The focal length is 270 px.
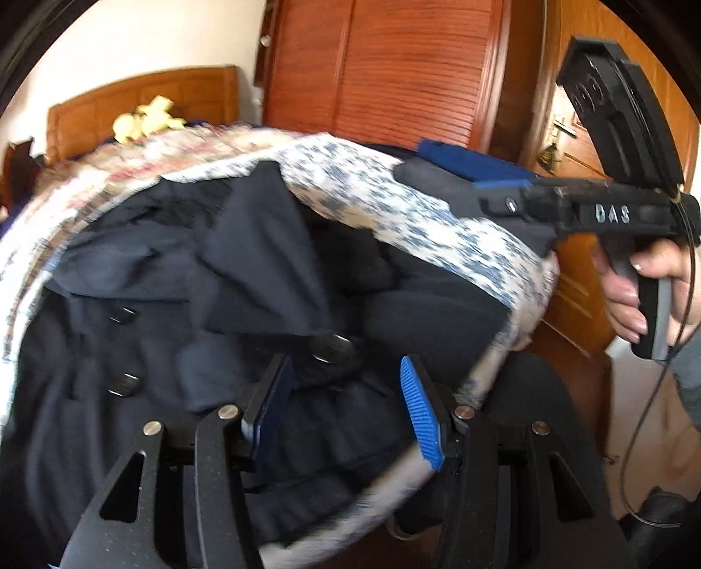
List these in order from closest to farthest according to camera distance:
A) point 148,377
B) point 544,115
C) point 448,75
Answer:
point 148,377 → point 448,75 → point 544,115

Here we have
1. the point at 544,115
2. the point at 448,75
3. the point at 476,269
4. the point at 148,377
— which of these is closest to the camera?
the point at 148,377

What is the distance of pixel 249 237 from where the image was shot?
0.759 feet

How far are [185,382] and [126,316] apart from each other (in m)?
0.12

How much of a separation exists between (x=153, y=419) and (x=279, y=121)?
172.2 cm

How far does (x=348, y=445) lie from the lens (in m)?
0.15

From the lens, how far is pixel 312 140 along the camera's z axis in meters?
0.80

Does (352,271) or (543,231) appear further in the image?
(543,231)

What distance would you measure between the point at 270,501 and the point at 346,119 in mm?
1259

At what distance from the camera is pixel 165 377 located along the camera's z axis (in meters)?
0.15

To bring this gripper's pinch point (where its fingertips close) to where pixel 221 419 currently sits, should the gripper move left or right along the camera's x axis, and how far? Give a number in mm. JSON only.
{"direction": "left", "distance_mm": 39}

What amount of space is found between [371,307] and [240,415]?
0.17 m

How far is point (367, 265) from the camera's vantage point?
0.26 metres

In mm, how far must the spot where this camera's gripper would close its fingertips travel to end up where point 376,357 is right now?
69

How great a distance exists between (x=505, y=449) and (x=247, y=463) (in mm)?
76

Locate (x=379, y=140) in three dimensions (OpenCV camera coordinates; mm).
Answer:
(123, -596, 936)

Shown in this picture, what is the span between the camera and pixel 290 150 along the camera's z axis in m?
0.76

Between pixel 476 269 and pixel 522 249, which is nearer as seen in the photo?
pixel 476 269

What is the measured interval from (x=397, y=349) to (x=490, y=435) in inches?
5.51

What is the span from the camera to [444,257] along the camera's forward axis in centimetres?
34.2

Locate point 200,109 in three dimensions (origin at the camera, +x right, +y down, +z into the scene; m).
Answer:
(-1.021, -1.254, 1.327)

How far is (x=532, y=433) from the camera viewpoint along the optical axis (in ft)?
0.20

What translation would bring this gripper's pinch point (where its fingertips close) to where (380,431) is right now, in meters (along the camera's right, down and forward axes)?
(0.021, 0.056, 0.026)

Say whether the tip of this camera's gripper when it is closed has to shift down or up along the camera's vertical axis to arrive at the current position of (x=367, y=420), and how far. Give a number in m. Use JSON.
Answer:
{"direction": "down", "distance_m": 0.049}

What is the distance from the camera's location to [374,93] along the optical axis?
853 millimetres

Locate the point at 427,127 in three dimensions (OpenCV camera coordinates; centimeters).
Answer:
(27.1, -56.1, 76.6)

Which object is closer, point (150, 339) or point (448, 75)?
point (150, 339)
